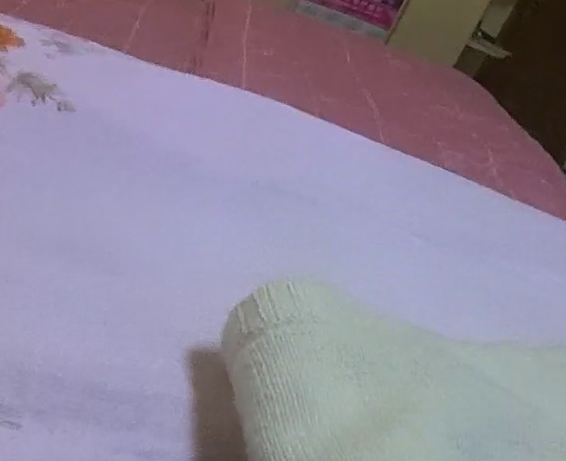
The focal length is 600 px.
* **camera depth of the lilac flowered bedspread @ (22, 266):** 201 millimetres
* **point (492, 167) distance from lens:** 1364 millimetres
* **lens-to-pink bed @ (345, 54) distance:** 1638 millimetres
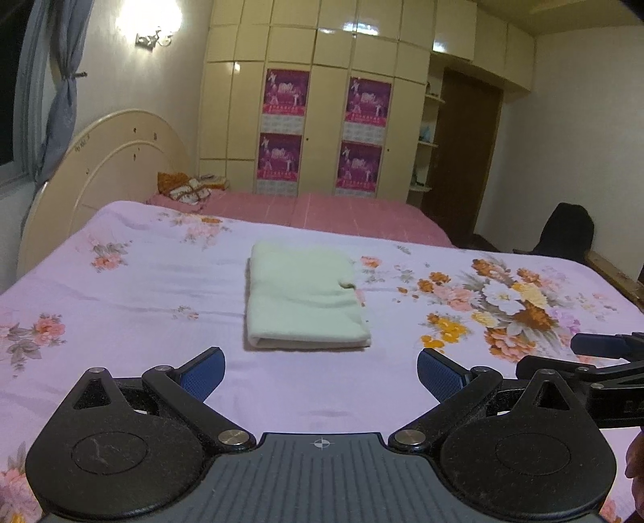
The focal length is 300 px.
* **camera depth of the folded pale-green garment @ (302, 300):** 497 millimetres
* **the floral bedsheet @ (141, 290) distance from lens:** 490 millimetres
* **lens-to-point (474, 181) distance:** 3392 millimetres
